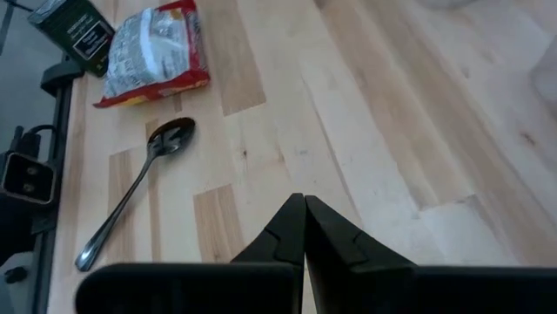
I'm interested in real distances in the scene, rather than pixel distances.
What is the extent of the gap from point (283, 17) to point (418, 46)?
155 millimetres

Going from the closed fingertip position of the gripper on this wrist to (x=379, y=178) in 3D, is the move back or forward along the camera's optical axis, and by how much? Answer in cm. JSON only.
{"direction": "forward", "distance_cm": 12.2}

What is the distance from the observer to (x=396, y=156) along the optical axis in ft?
0.776

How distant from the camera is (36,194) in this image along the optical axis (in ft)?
0.854

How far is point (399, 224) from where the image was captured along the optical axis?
0.214 m

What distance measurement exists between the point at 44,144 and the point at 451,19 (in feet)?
1.506

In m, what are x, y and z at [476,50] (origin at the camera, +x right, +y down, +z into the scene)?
(0.187, -0.103, 0.265)

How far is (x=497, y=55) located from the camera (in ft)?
0.848

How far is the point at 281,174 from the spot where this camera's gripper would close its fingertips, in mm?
141

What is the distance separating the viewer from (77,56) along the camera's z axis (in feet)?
1.046

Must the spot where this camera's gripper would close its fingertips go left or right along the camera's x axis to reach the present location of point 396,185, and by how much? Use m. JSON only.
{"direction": "right", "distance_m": 0.084}

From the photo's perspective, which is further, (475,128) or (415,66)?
(415,66)

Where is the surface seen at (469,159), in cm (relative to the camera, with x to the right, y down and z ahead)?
(15.3, 0.0, 22.4)

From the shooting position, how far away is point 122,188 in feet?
0.903

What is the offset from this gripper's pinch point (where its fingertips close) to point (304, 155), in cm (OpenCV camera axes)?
(1.2, -2.2, 14.4)

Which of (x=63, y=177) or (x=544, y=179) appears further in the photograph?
(x=63, y=177)

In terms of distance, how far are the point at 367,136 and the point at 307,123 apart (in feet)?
0.183

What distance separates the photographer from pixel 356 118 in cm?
25.9

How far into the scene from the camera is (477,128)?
233mm

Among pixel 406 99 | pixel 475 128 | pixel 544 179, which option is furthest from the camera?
pixel 406 99

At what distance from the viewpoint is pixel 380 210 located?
0.724ft

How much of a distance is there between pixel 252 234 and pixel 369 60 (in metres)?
0.203

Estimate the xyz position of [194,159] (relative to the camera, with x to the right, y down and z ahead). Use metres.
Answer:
(-0.082, 0.000, 0.274)

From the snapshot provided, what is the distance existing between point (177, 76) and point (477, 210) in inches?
11.37

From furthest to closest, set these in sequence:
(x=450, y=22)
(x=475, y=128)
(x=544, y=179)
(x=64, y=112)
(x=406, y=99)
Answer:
(x=64, y=112), (x=450, y=22), (x=406, y=99), (x=475, y=128), (x=544, y=179)

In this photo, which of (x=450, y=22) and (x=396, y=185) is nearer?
(x=396, y=185)

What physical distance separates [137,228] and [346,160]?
0.197m
